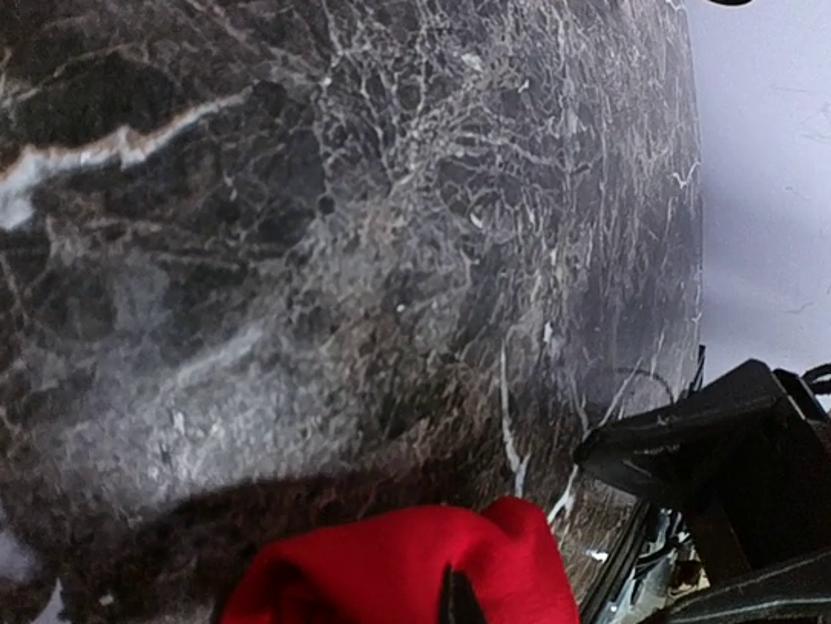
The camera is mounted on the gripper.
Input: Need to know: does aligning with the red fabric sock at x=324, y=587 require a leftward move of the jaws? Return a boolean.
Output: True
